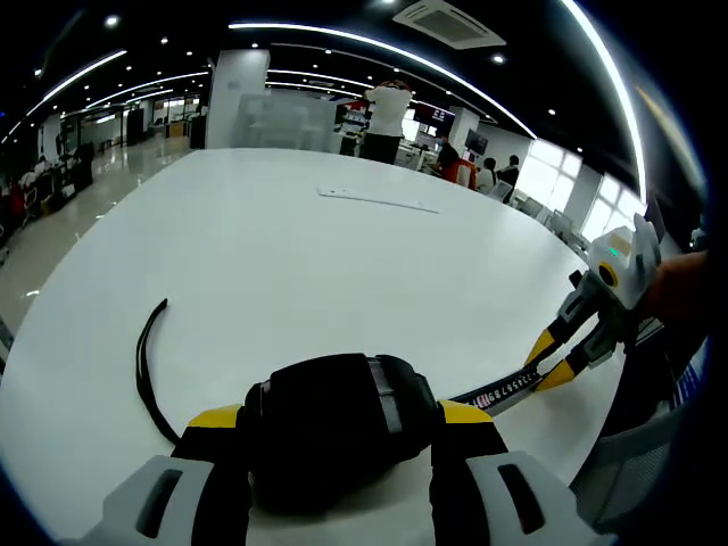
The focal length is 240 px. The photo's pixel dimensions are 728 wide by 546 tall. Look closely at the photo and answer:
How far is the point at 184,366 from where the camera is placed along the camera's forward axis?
139 mm

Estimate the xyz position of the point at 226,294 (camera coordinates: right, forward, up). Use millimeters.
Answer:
(-116, 202, -6)

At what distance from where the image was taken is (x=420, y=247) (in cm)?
34.5

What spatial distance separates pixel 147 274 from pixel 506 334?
411 mm

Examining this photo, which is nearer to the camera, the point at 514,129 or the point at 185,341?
the point at 185,341

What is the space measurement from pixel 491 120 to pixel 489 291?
748.6cm

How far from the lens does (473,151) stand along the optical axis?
5.075 meters

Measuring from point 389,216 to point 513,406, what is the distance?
35.2 cm

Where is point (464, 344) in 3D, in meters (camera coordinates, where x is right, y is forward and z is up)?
(0.110, 0.212, -0.055)

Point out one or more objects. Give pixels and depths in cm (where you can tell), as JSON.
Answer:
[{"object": "black strap", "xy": [140, 364]}, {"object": "tape measure case", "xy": [342, 437], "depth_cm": 7.3}]

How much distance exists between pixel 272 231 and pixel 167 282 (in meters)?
0.151

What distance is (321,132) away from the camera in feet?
3.106

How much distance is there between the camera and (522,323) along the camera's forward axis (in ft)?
0.840

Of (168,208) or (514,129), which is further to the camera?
(514,129)

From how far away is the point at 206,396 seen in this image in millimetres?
129

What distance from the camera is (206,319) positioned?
176mm

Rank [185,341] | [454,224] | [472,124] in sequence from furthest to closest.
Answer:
[472,124], [454,224], [185,341]

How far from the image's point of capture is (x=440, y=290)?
10.67 inches
